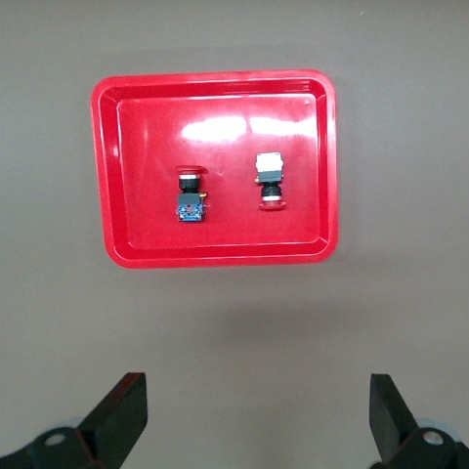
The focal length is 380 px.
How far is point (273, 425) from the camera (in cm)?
61.1
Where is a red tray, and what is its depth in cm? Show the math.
Position in the image: (157, 122)
Endpoints: (98, 172), (335, 165)
Span in pixels = sqrt((335 - 98)^2 + (172 - 165)^2) = 237 px
Actual span: about 32.9 cm
Depth = focal length * actual span / span in pixels = 380 * 32.9 / 237 = 52.8 cm
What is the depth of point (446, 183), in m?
0.553
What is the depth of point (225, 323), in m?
0.585
